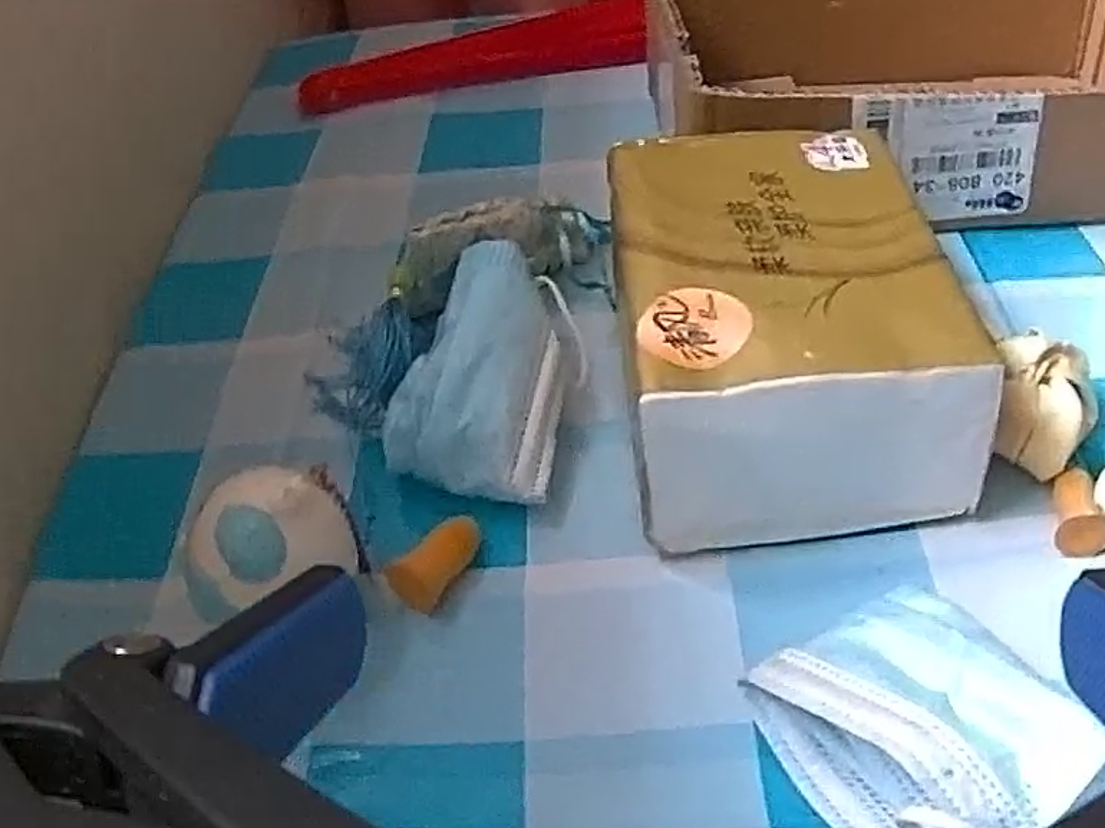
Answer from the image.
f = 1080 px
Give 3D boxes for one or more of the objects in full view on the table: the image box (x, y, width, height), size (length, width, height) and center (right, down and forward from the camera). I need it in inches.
1. light blue cloth pouch: [382, 240, 202, 265], [2.9, 1.8, 1.5], [-0.6, -0.3, 12.9] in

